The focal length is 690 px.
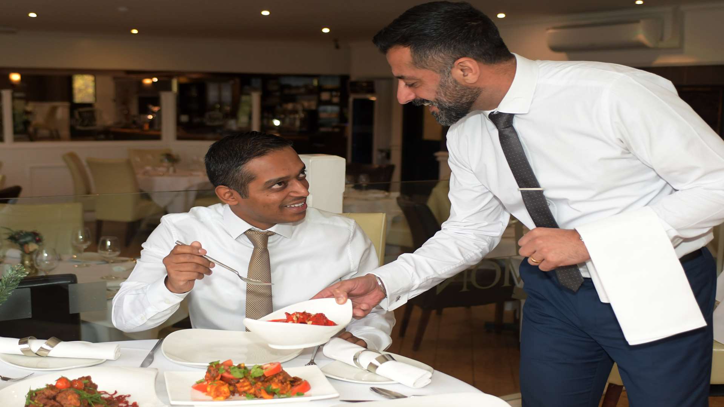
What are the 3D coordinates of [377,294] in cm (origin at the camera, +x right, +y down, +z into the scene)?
(4, 21, 163)

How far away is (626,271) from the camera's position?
1347 millimetres

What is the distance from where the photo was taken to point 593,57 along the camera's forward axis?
8.06 m

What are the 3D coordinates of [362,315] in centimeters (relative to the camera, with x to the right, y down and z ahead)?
(0, 25, 158)

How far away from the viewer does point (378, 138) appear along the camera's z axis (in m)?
11.7

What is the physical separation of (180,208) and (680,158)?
2211 mm

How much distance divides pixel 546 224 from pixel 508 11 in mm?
6668

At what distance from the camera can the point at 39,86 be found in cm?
1101

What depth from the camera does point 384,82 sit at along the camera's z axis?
11602 millimetres

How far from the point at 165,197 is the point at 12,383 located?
1601mm

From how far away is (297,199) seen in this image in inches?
73.6

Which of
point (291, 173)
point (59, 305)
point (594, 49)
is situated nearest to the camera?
point (291, 173)

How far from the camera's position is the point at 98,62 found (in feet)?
34.3

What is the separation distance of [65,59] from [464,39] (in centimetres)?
1005

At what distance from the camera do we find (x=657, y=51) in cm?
754

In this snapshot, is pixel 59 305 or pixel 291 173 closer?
pixel 291 173

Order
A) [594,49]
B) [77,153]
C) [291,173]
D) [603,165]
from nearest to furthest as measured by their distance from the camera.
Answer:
[603,165] < [291,173] < [594,49] < [77,153]

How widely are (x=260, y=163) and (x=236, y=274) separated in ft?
1.01

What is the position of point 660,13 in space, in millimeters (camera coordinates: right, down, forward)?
(3168, -2021, 7367)

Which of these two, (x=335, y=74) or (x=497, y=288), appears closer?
(x=497, y=288)

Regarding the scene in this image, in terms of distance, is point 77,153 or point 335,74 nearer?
point 77,153

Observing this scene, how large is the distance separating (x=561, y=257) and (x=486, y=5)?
6.26 m

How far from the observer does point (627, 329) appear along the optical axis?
4.48ft
